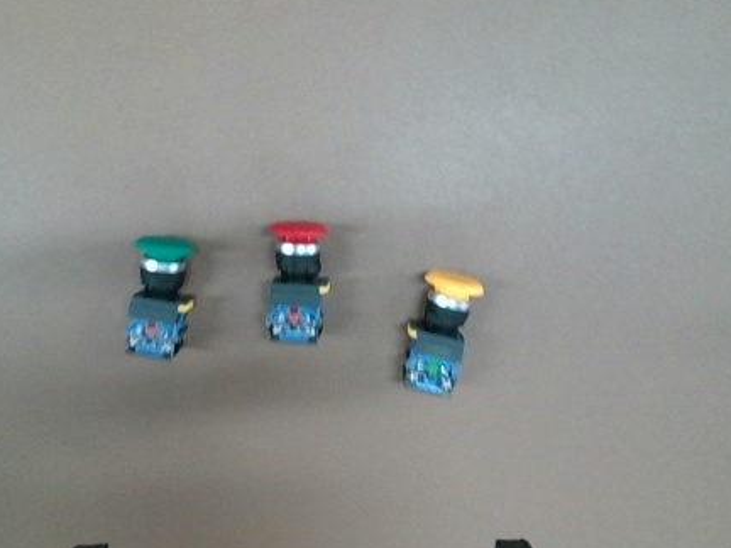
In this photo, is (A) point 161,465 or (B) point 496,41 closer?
(B) point 496,41

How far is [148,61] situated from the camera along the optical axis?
0.43 m

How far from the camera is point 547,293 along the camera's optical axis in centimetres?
45.1

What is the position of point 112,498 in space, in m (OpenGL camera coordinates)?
(-0.190, -0.168, -0.474)

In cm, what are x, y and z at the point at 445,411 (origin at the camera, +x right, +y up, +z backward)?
(5.7, -9.8, -46.2)

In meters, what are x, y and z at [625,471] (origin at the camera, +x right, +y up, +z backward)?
(0.187, -0.142, -0.466)

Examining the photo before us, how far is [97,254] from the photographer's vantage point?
45.1 centimetres

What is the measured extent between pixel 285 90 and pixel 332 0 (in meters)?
0.06

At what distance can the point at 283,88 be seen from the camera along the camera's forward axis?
43.5 centimetres

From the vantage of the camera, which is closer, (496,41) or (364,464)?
(496,41)

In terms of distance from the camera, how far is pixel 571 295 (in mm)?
451

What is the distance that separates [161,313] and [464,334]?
205 millimetres

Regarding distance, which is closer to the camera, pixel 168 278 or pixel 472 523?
pixel 168 278

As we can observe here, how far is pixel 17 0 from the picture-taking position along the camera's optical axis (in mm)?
430

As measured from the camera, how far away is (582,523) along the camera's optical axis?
1.548ft

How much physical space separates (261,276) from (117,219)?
10.6 cm

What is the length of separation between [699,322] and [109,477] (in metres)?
0.44

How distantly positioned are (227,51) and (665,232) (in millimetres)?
314

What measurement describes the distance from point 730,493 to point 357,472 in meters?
0.27

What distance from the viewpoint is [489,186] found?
1.450 ft

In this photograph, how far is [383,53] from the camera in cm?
43.2
